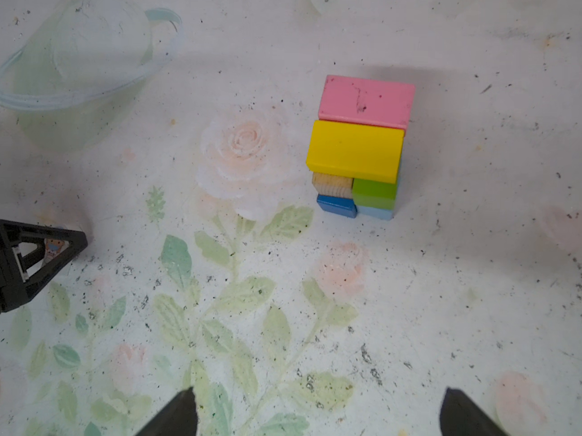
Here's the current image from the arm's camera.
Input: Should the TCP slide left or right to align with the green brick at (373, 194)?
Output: Looks like right.
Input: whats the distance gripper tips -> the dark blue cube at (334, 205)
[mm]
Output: About 162 millimetres.
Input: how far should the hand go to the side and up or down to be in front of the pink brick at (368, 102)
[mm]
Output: Jog 35 millimetres to the right and 71 millimetres up.
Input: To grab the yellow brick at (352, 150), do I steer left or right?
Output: Pretty sure it's right.
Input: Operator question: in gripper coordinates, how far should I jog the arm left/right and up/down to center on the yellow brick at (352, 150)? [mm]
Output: Aligning the claw with the yellow brick at (352, 150) in gripper coordinates takes 24 millimetres to the right and 45 millimetres up.
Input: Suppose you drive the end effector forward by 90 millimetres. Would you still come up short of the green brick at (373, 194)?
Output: Yes.
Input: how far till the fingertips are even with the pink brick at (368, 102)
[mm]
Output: Looks like 151 millimetres.
